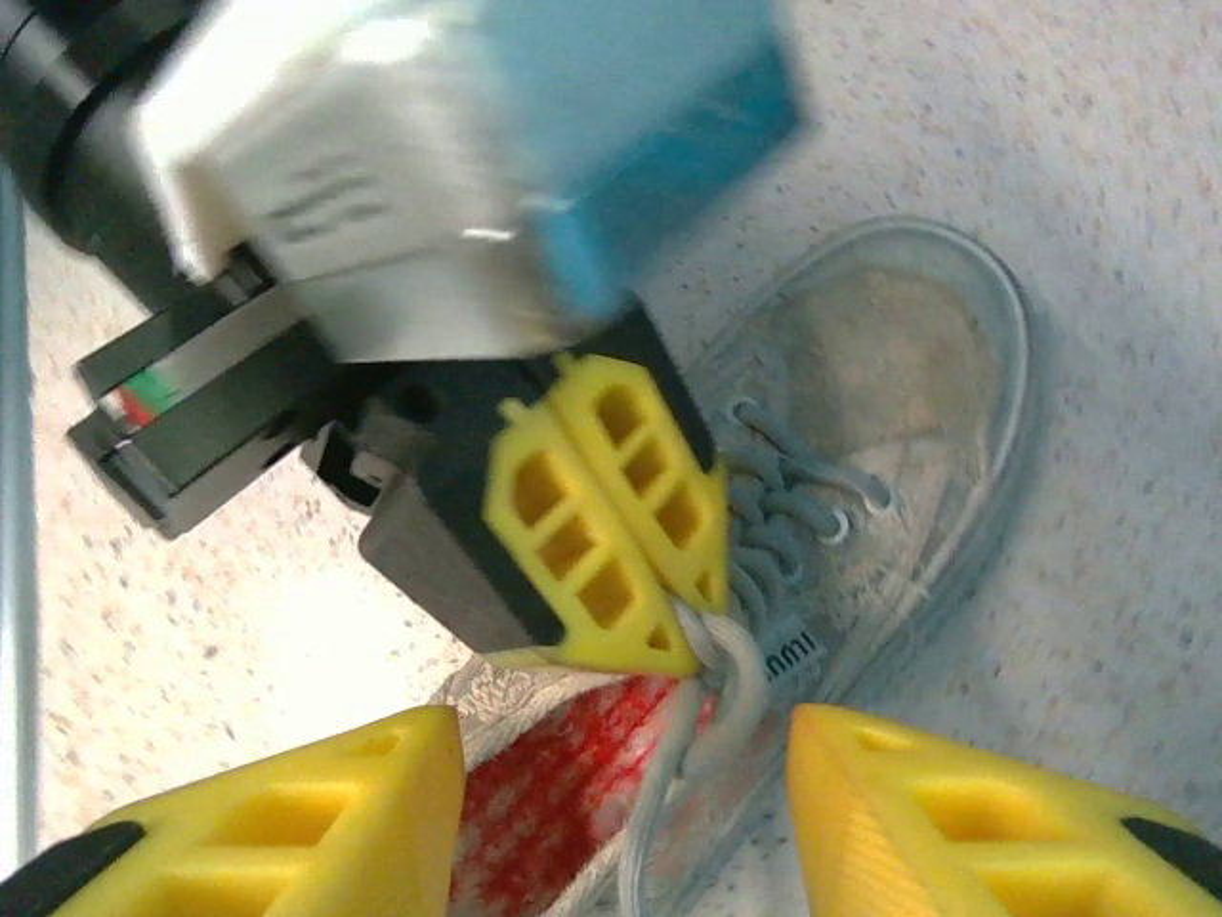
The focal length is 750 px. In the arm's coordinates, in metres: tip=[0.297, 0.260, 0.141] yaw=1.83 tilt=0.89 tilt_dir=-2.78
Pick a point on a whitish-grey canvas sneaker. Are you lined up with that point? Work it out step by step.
Whitish-grey canvas sneaker: at (867, 400)
Going straight down, the gripper lands at: (664, 765)
Error right in the image ≈ 0.058 m
Error up in the image ≈ 0.096 m
Image right, in the arm's axes = (cos(yaw), sin(yaw)) = (cos(1.83), sin(1.83)) = (-0.256, 0.967)
Image up, in the arm's axes = (-sin(yaw), cos(yaw)) = (-0.967, -0.256)
Move = error right × image right + error up × image up = 0.058 × (-0.256, 0.967) + 0.096 × (-0.967, -0.256) = (-0.108, 0.032) m
Goal = tip + move = (0.297, 0.260) + (-0.108, 0.032) = (0.189, 0.292) m
Length of the move = √((-0.108)² + 0.032²) = 0.113 m
Lined up (within 0.02 m)? 0.113 ≥ 0.02, so no
